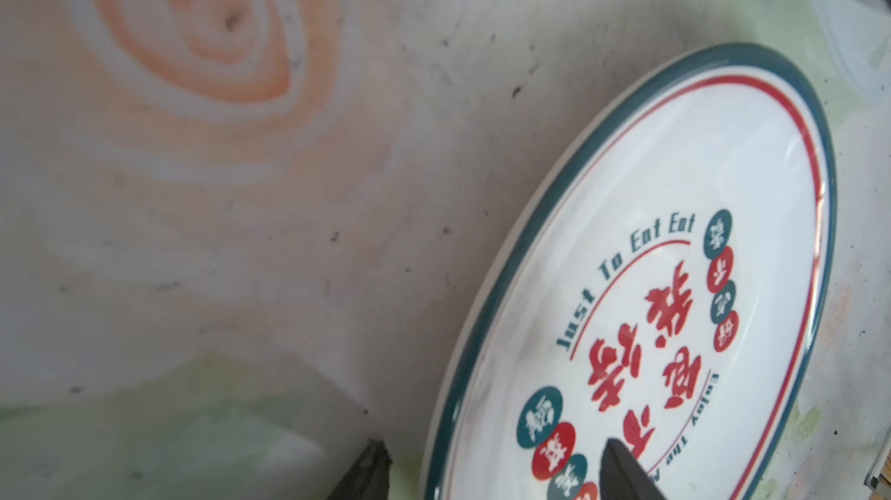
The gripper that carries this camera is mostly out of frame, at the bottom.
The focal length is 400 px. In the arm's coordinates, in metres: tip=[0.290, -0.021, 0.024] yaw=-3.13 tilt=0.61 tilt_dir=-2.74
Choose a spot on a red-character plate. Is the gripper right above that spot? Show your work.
Red-character plate: at (642, 322)
Spot straight below the gripper: (474, 446)
Offset right in the picture: about 0.069 m
Offset up in the picture: about 0.013 m
Picture right, in the arm's axes = (cos(yaw), sin(yaw)) = (cos(-3.13), sin(-3.13)) = (-1.000, -0.012)
Picture up, in the arm's axes = (-sin(yaw), cos(yaw)) = (0.012, -1.000)
Move = offset right * picture right + offset up * picture up = 0.069 * (-1.000, -0.012) + 0.013 * (0.012, -1.000) = (-0.069, -0.014) m
Target = tip + move = (0.290, -0.021) + (-0.069, -0.014) = (0.221, -0.035) m
Length of the move = sqrt((-0.069)^2 + (-0.014)^2) = 0.070 m
Lined up (within 0.02 m)? 0.070 >= 0.02, so no
